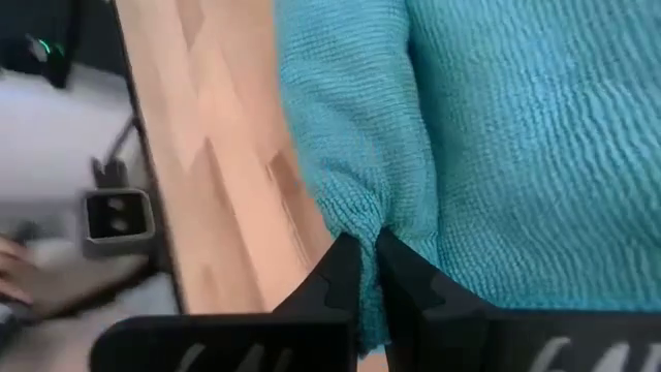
- deeper object, the point at [554, 39] vs the point at [276, 101]: the point at [276, 101]
- farther from camera (the point at [441, 259] vs the point at [253, 86]): the point at [253, 86]
- camera range to the point at [354, 159]: 106 mm
- distance camera to the point at [605, 240]: 83 mm
- camera range to the point at [606, 75]: 82 mm
- spatial distance the point at [441, 259] to the point at [605, 240]: 43 mm
